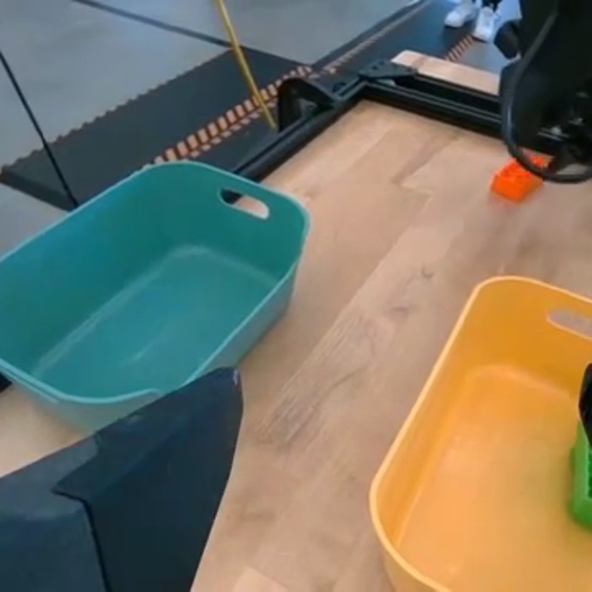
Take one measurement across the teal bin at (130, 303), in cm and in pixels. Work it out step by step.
Physical size ≈ 20.9 cm
Edges: (10, 377), (293, 200)
Apparent size = √((293 − 10)² + (377 − 200)²) = 334 px
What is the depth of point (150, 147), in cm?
209.3
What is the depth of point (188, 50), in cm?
277.0
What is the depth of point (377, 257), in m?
0.47
